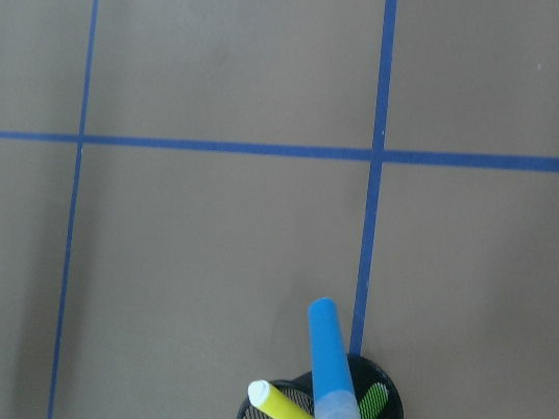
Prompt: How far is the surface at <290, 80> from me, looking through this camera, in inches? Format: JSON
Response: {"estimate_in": 16.9}

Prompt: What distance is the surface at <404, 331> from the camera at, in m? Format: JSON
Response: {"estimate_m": 0.365}

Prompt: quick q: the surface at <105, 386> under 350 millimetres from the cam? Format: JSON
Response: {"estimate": false}

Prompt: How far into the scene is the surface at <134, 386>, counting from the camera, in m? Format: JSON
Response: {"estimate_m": 0.533}

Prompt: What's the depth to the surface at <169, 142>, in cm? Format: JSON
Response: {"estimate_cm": 51.5}

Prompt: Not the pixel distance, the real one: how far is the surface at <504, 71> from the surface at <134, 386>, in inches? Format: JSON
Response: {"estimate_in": 18.6}

